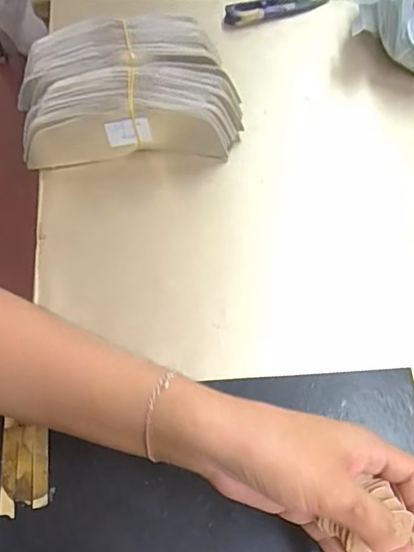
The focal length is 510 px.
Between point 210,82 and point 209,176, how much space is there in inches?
2.70

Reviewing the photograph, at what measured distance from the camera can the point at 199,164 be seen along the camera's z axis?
0.484 metres

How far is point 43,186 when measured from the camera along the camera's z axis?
18.64 inches

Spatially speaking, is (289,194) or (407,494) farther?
(289,194)

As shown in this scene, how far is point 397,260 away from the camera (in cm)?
44.7

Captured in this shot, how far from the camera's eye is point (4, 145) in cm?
160.7

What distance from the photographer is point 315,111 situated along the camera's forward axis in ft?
1.709

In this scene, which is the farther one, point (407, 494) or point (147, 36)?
point (147, 36)

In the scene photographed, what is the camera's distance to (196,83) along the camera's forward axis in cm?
46.2

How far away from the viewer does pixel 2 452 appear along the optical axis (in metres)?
0.339

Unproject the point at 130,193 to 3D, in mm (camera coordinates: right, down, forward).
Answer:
(-66, -63, 478)

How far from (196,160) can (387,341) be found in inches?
8.85

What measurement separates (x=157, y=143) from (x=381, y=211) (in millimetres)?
201

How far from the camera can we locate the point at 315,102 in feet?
1.727

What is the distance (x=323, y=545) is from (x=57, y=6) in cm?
55.8

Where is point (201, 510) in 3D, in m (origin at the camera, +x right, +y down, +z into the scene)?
(-0.004, 0.159, 0.321)

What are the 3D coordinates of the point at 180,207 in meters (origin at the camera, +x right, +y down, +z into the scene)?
(-0.022, -0.050, 0.467)

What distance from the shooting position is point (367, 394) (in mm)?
366

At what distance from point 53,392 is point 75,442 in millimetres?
94
